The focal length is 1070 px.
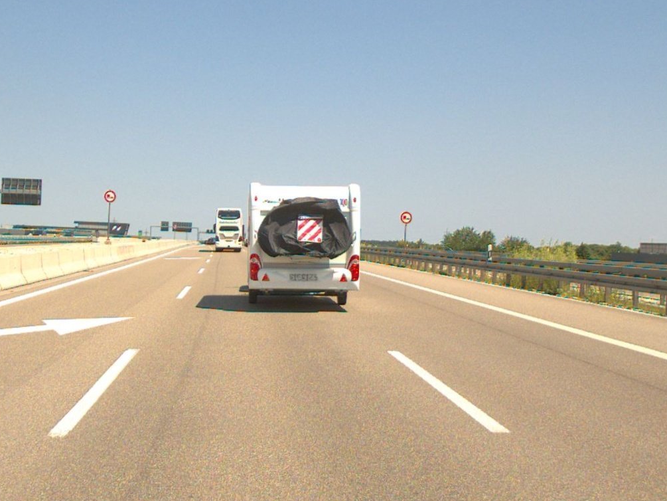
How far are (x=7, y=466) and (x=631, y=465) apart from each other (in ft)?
13.8

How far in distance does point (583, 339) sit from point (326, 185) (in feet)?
20.1

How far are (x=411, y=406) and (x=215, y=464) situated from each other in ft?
9.65

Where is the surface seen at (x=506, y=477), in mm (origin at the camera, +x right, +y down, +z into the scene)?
(1110, 1390, 7029)

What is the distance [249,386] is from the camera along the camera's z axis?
10949 mm

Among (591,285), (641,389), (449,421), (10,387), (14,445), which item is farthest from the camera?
(591,285)

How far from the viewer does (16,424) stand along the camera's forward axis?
8.42 metres

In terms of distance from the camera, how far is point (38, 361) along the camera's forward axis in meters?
12.5

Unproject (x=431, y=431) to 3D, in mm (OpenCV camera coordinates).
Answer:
(772, 1363, 8586)

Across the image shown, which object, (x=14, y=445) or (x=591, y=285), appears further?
(x=591, y=285)

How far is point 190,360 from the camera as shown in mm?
13166

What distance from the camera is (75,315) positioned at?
19.7 metres

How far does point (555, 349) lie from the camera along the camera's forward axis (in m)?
15.4

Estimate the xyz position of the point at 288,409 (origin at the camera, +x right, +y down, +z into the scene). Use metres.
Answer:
(-0.40, 1.34, 9.52)

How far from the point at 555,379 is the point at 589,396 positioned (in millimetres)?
1190

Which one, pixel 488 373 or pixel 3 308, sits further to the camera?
pixel 3 308

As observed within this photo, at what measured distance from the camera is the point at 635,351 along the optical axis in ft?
50.3

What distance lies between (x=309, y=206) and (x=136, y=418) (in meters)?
11.7

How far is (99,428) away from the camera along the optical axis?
833 cm

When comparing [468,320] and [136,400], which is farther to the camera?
[468,320]

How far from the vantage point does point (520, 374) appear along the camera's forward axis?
12.4 meters

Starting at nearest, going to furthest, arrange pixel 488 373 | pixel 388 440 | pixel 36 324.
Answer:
pixel 388 440, pixel 488 373, pixel 36 324

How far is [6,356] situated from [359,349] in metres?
4.73
